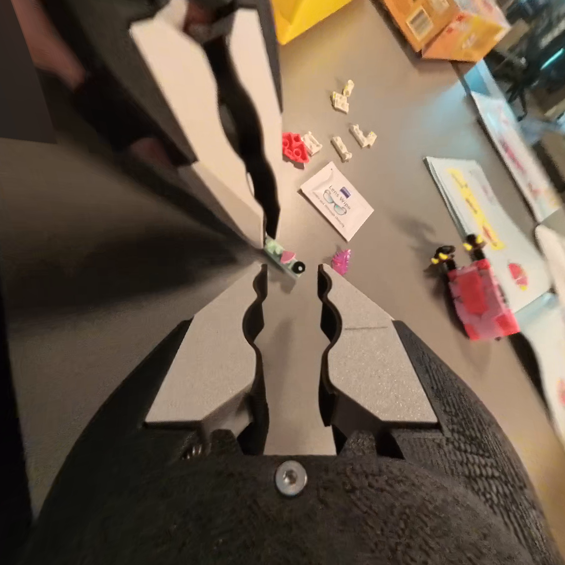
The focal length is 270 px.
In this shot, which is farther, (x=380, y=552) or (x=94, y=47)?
(x=94, y=47)

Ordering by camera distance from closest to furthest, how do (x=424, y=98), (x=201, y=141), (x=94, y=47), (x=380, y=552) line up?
(x=380, y=552), (x=94, y=47), (x=201, y=141), (x=424, y=98)

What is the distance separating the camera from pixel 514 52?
125.24 inches

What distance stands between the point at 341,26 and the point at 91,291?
396mm

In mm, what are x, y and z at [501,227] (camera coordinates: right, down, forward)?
(274, -68, 324)

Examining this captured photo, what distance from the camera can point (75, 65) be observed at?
102 mm

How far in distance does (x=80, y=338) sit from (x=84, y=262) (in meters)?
0.035

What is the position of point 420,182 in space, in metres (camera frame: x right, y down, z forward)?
(0.149, -0.106, 0.285)

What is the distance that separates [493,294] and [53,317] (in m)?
0.284

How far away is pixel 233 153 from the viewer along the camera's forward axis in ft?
0.404

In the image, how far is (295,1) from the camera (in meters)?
0.215

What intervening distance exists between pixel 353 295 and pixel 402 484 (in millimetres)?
68

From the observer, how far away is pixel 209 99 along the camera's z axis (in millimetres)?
110

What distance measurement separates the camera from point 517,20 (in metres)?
2.919

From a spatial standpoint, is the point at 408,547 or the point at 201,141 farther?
the point at 201,141

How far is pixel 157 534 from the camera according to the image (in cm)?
4.3

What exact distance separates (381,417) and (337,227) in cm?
16.4

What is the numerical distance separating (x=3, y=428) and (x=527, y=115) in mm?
5103

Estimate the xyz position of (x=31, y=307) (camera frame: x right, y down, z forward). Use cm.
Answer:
(-10.2, 1.1, 11.6)

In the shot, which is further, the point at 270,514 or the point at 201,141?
the point at 201,141

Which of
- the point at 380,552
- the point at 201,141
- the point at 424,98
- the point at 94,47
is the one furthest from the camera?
the point at 424,98

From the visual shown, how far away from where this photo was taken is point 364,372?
7.4 cm

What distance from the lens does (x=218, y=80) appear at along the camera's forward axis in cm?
12.3
